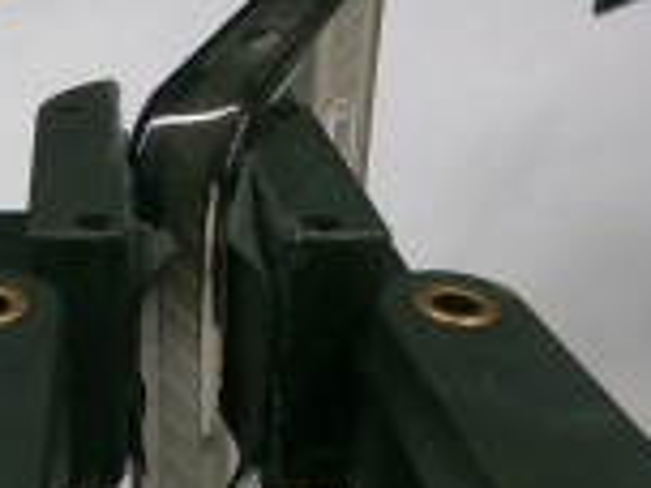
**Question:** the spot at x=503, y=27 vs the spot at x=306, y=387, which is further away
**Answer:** the spot at x=503, y=27

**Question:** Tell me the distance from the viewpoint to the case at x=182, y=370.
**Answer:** 9.7 cm

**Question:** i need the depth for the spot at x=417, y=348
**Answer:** 7.4 cm

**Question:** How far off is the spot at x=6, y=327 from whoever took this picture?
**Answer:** 7.0 cm

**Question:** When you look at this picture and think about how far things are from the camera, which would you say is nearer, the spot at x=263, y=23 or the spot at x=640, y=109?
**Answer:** the spot at x=263, y=23

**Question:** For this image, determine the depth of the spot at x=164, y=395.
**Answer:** 9.8 cm

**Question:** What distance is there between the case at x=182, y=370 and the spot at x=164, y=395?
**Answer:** 0.4 cm

